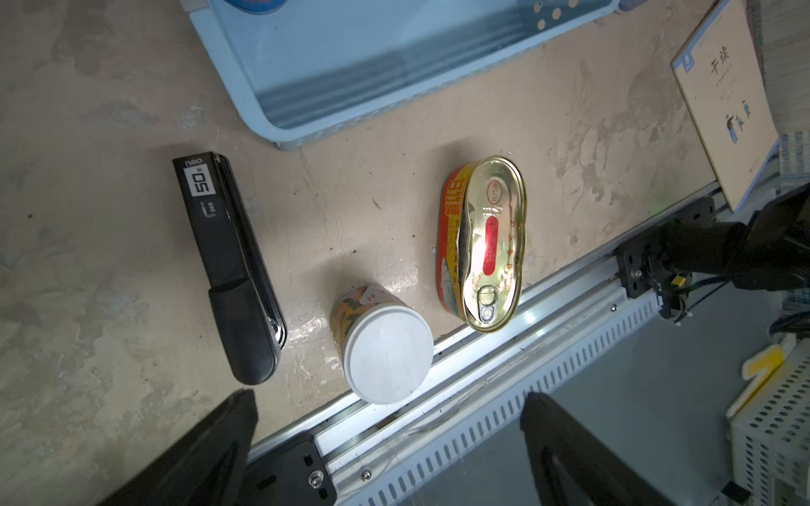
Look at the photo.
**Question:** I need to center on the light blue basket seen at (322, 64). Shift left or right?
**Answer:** left

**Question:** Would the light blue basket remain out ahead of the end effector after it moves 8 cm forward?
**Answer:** yep

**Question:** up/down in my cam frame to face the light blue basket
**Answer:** up

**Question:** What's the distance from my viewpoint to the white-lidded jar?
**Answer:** 18.8 cm

